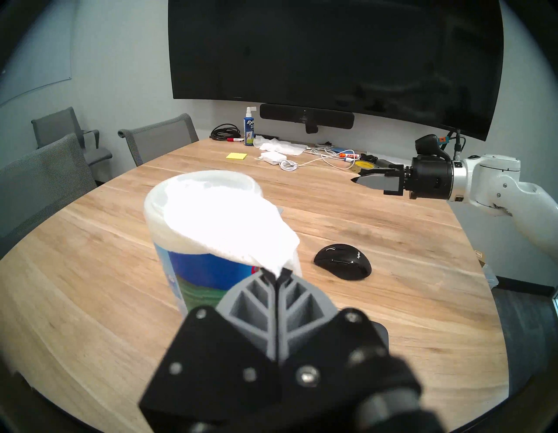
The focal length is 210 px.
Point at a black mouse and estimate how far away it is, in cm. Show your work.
Position in the image: (343, 260)
Edges: (322, 248), (369, 275)
Apparent span = sqrt((369 - 322)^2 + (275 - 248)^2) = 54 px
True span: about 9.7 cm
Depth = focal length * true span / apparent span = 210 * 9.7 / 54 = 37.7 cm
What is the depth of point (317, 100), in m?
0.97
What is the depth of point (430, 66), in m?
0.74
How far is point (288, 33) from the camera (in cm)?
85.3
